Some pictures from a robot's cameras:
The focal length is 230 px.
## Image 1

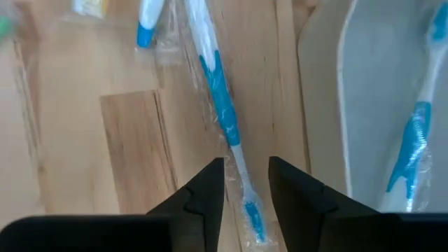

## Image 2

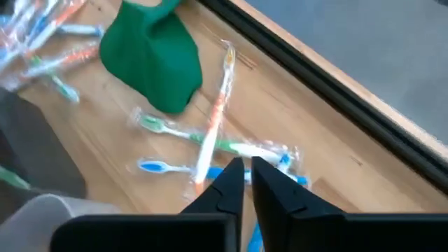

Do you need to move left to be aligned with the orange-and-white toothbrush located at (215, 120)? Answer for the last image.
Yes
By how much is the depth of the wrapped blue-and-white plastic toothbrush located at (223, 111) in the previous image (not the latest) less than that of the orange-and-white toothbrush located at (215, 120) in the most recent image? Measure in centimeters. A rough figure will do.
12 centimeters
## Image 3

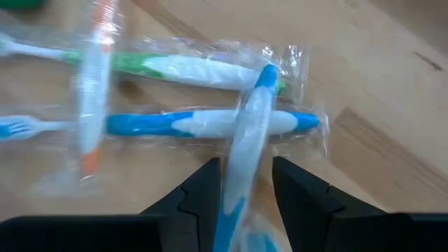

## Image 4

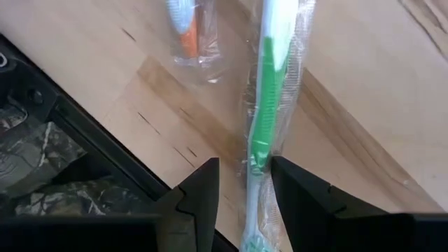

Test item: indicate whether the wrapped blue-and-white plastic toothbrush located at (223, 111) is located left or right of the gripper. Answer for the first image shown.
Left
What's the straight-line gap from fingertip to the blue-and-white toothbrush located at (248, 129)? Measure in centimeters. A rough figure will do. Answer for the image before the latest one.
2 centimeters
